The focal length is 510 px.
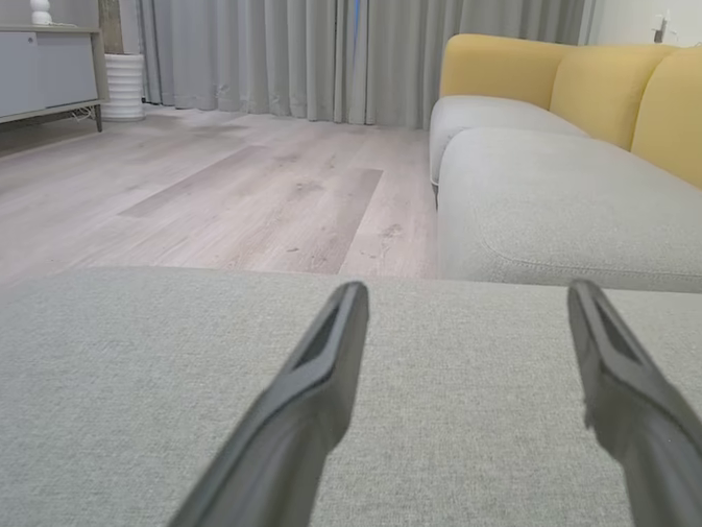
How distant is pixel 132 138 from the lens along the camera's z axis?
274.6 cm

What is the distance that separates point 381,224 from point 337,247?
10.00 inches

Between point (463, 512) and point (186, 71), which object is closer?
point (463, 512)

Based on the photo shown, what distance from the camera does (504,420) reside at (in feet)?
0.890

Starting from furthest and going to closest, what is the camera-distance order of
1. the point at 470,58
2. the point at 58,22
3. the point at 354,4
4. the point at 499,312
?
1. the point at 354,4
2. the point at 58,22
3. the point at 470,58
4. the point at 499,312

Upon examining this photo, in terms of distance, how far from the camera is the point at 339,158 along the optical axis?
2.589 meters

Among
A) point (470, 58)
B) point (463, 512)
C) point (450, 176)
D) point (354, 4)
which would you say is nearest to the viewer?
point (463, 512)

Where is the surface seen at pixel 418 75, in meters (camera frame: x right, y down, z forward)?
(0.461, -1.289, 3.457)

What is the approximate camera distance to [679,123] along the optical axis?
1187 millimetres

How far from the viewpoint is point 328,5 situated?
338.2cm

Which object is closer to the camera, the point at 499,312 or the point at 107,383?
the point at 107,383

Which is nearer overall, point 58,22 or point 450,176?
point 450,176

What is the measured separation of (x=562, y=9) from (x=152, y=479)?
370.5 cm

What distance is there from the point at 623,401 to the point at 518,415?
217mm

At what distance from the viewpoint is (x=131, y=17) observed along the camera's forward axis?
352.6 cm

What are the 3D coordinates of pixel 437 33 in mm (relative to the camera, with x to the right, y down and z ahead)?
(571, -1538, 3338)

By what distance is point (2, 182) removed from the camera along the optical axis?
1.963m

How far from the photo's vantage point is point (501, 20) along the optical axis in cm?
323.2

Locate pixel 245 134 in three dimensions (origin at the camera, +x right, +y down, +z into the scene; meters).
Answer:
(-0.565, -0.719, 2.998)

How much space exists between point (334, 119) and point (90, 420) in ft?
11.573

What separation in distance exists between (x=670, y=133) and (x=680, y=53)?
270 millimetres

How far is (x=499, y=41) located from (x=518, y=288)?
2.472m

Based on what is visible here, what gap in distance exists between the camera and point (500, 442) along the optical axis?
256 millimetres
